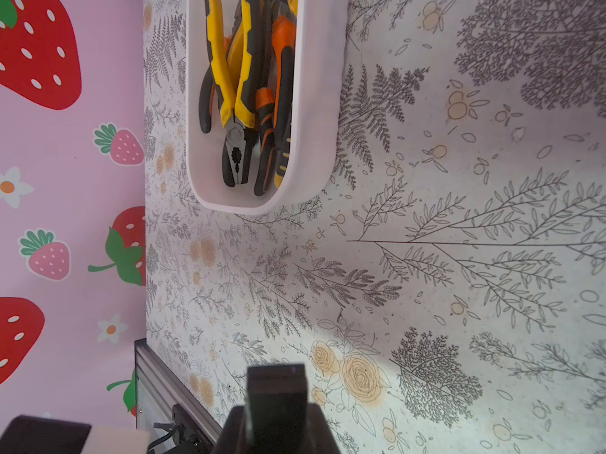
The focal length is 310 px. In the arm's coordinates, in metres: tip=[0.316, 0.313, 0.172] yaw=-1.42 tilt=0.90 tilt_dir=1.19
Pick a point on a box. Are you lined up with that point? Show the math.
Box: pixel (319, 123)
Spot straight below the gripper: (455, 322)
Offset right in the picture ≈ -0.081 m
Offset up in the picture ≈ 0.131 m
Picture right, in the arm's axes = (cos(yaw), sin(yaw)) = (cos(-1.42), sin(-1.42)) = (0.150, -0.989)
Picture up, in the arm's axes = (-sin(yaw), cos(yaw)) = (0.989, 0.150)
Move = offset right × picture right + offset up × picture up = -0.081 × (0.150, -0.989) + 0.131 × (0.989, 0.150) = (0.117, 0.100) m
Goal = tip + move = (0.316, 0.313) + (0.117, 0.100) = (0.433, 0.413) m
Distance to move = √(0.117² + 0.100²) = 0.154 m
Lined up (within 0.02 m)? 0.154 ≥ 0.02, so no
